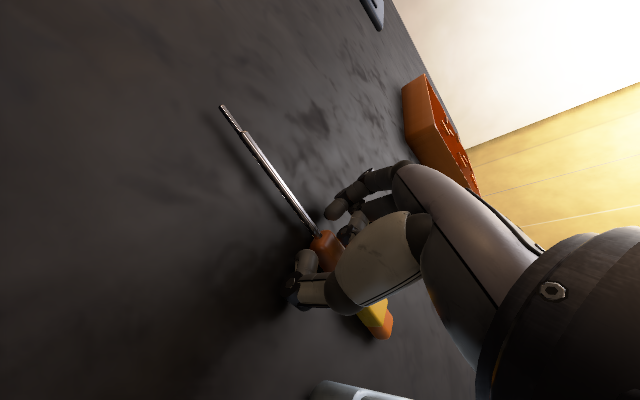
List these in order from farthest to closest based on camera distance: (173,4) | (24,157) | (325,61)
(325,61)
(173,4)
(24,157)

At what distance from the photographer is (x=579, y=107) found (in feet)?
5.27

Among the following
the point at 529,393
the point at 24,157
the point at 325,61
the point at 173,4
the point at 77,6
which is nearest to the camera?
the point at 529,393

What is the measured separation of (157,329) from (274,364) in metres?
0.05

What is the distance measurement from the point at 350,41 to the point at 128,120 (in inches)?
13.16

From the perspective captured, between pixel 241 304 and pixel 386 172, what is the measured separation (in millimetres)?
96

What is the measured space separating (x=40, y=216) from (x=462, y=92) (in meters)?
2.09

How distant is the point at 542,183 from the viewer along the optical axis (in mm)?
1503

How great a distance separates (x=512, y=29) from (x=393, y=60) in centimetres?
142.5

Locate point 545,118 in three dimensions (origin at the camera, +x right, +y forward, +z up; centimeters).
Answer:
(167.3, 172.3, 60.5)

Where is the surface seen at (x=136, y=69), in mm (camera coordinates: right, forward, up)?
(-80, 101, 57)

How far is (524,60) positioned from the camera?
4.765 feet

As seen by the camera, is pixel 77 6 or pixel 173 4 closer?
pixel 77 6

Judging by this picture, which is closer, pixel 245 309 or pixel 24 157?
pixel 24 157

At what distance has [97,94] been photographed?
3.45 inches

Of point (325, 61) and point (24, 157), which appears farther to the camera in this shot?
point (325, 61)

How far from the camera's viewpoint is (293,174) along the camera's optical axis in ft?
0.51

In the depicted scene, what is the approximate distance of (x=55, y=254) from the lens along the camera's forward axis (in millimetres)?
68

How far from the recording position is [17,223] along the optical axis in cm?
6.4

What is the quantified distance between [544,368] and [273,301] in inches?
4.04

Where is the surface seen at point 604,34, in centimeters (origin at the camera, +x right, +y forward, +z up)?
(158.7, 129.6, 92.3)

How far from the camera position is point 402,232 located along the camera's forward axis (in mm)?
76

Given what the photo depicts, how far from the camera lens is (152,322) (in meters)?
0.08
